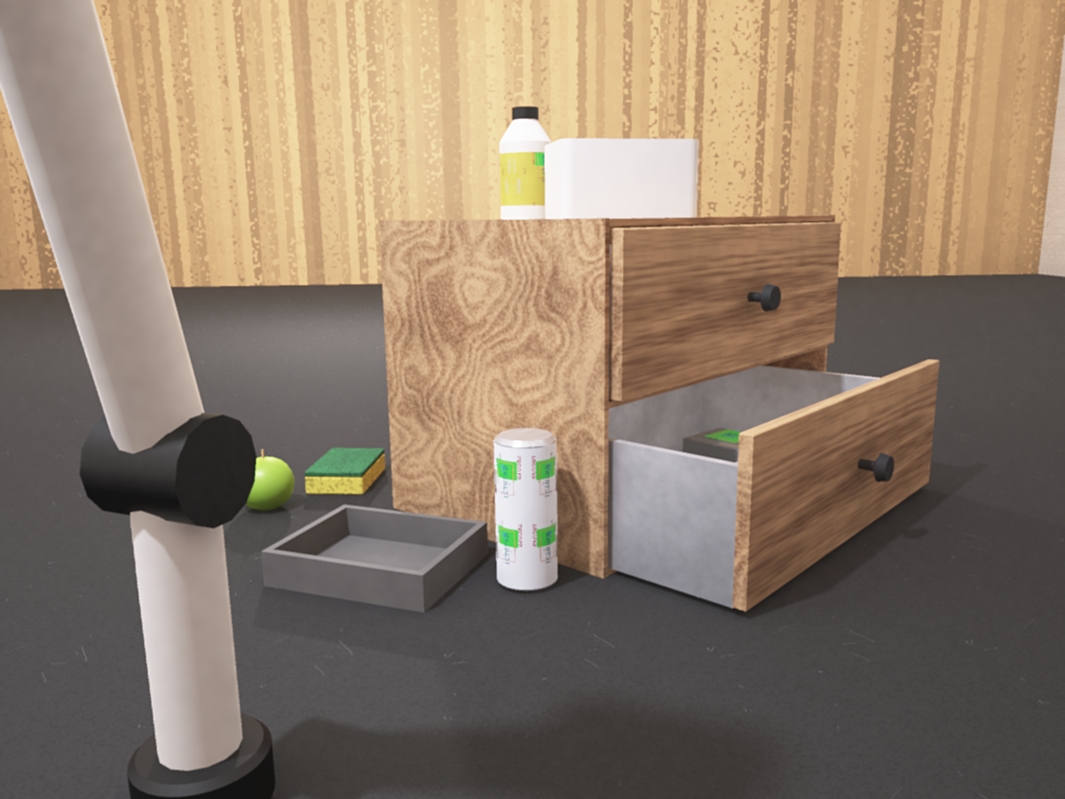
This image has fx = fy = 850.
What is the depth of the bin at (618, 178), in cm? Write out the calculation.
Real size ~ 15.1 cm
Endpoints: (545, 178), (697, 178)
Apparent size = 697 - 545 = 152 px
Depth = focal length * real size / apparent size = 850 * 15.1 / 152 = 84.4 cm
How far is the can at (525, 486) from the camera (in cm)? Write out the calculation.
Real size ~ 13.9 cm
Endpoints: (524, 428), (528, 592)
Apparent size = sqrt((528 - 524)**2 + (592 - 428)**2) = 164 px
Depth = focal length * real size / apparent size = 850 * 13.9 / 164 = 72.0 cm
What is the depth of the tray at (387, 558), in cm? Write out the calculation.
Real size ~ 17.6 cm
Endpoints: (273, 545), (471, 569)
Apparent size = sqrt((471 - 273)**2 + (569 - 545)**2) = 199 px
Depth = focal length * real size / apparent size = 850 * 17.6 / 199 = 75.2 cm
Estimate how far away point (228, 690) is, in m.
0.45
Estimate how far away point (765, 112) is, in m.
4.19
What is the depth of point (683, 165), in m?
0.83
